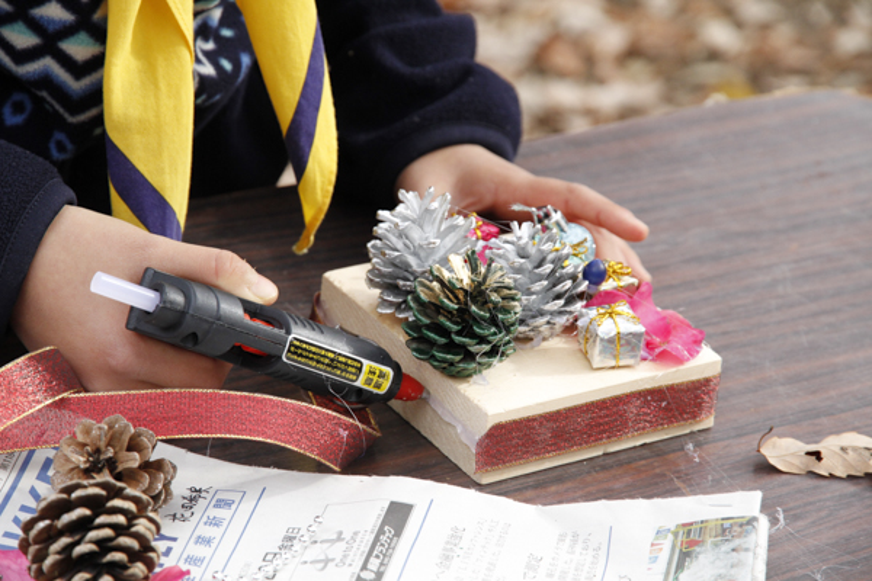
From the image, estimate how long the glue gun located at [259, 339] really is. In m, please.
It's about 0.14 m long.
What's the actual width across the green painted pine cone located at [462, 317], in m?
Just about 0.05 m.
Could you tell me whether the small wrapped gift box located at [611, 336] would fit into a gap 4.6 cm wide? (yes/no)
yes
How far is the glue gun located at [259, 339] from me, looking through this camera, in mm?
I'd estimate 503 mm.
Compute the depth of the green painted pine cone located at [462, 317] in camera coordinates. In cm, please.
Approximately 51 cm.
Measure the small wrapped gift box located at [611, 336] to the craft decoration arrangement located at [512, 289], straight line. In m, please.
Looks like 0.05 m.
